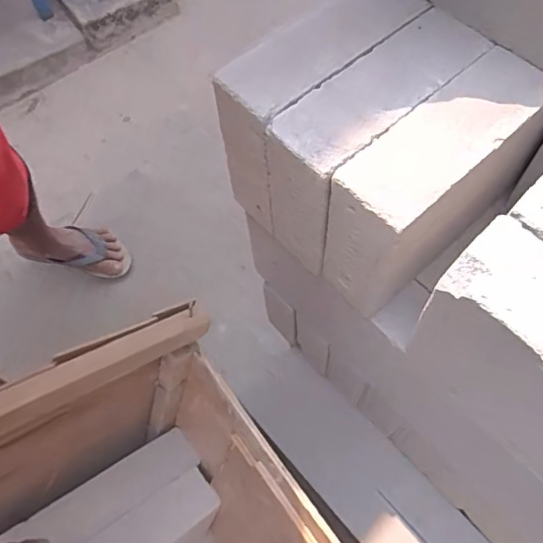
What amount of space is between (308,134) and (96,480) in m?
0.66

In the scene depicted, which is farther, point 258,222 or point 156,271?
point 156,271

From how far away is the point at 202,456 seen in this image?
0.87 m

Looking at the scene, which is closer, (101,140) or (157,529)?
(157,529)

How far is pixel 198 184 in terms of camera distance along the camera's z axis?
4.716 ft

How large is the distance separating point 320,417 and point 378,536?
20.4 cm

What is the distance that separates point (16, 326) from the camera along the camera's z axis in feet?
4.23

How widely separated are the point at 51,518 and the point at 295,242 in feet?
1.81

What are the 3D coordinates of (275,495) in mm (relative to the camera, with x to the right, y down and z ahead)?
(7, 270, 640)

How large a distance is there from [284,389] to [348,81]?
2.109 feet

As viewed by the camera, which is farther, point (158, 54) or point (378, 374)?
point (158, 54)

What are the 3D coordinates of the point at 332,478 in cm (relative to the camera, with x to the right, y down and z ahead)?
(10.4, 34.6, 87.8)

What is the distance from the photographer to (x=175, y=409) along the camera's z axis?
830mm

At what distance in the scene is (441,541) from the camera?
801 millimetres

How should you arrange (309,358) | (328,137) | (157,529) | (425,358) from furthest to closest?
(309,358) → (157,529) → (425,358) → (328,137)

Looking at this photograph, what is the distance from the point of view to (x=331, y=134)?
1.381 feet

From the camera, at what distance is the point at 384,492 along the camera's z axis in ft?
2.77

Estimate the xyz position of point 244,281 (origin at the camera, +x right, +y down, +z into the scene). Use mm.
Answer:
(-66, 23, 1299)

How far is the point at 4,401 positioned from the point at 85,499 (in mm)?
351

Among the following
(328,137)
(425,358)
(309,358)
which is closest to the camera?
(328,137)

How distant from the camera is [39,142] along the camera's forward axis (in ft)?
4.89

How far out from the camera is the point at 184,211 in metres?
1.40

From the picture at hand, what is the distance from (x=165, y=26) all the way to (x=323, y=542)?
148.9cm
